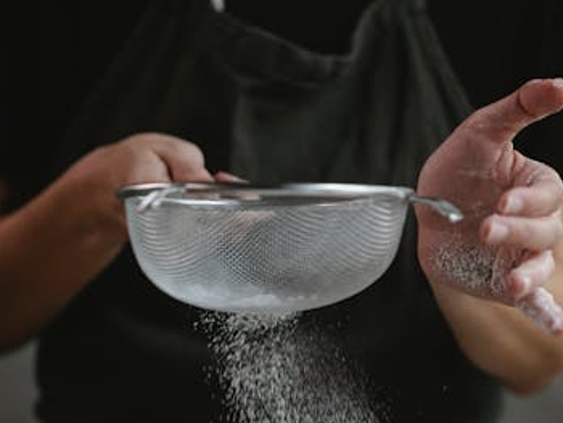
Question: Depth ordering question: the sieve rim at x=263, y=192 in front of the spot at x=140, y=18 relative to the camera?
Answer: yep

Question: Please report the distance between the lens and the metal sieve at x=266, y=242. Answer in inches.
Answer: about 39.5 in

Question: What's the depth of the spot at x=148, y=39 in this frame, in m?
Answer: about 1.316 m

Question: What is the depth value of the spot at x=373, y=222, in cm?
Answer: about 99.2 cm

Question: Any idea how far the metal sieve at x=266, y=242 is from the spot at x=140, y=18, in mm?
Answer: about 394 mm

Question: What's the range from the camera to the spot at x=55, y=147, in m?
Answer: about 1.357 m

